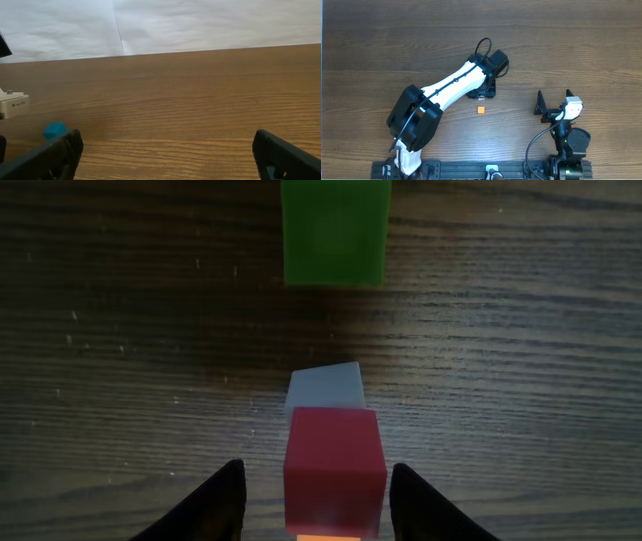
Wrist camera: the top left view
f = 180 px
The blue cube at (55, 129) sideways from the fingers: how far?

210 millimeters left.

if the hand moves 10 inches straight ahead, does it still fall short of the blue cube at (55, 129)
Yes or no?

No.

